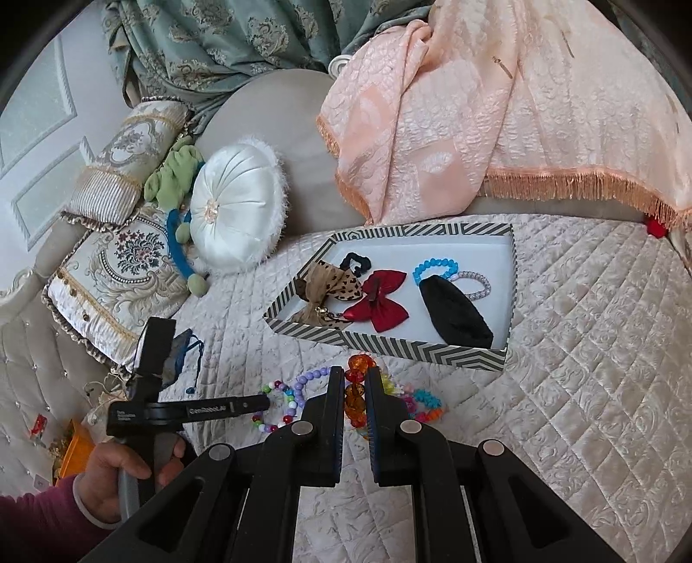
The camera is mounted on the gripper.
point column 451, row 102 depth estimate (cm):
34
the red fabric bow seen at column 383, row 301 distance to camera (cm):
34
depth reading for the black cloth pouch seen at column 454, row 314 (cm):
24
true distance the leopard-print tan bow seen at column 333, row 286 to point column 333, row 87 (cm):
48
estimated depth of the leopard-print tan bow seen at column 333, row 286 (cm):
36
